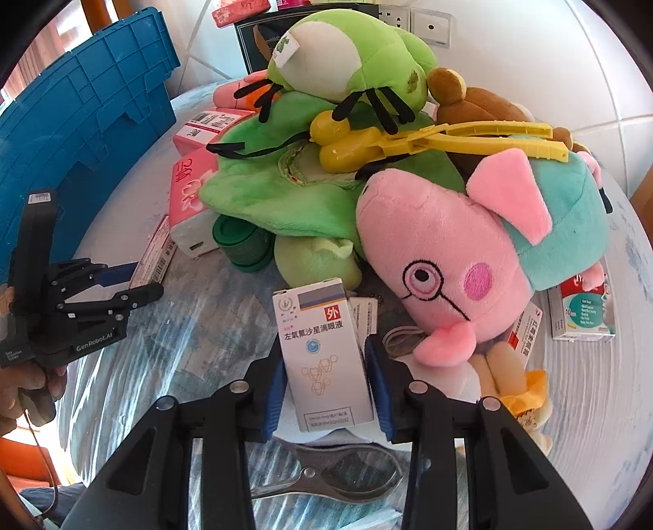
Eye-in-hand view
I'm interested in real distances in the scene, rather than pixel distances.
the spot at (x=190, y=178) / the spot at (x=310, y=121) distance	12.8 cm
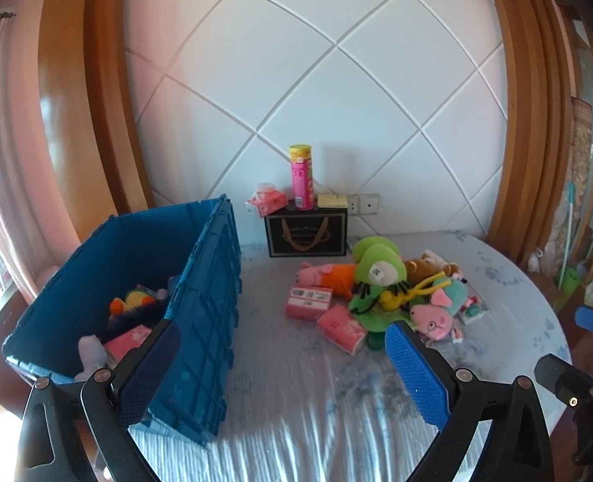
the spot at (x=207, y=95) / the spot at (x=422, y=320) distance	93.2 cm
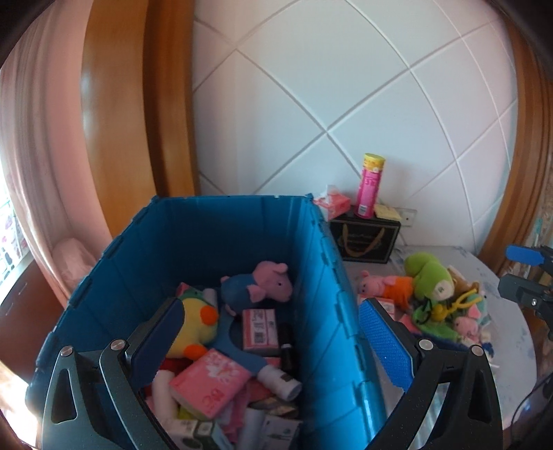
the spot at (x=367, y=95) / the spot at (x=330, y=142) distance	22.2 cm
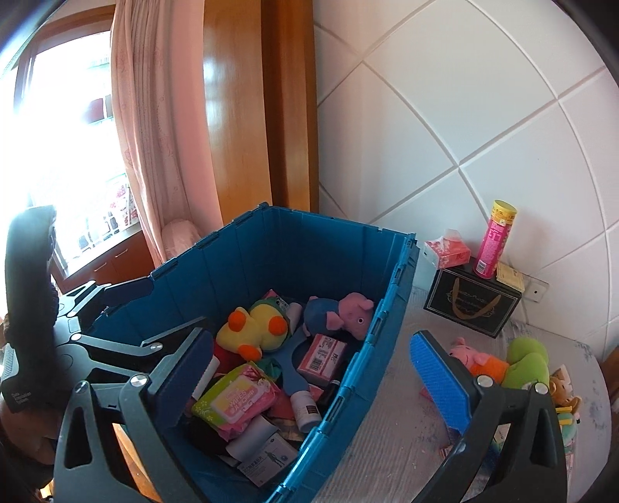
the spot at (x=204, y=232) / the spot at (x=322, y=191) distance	94.3 cm
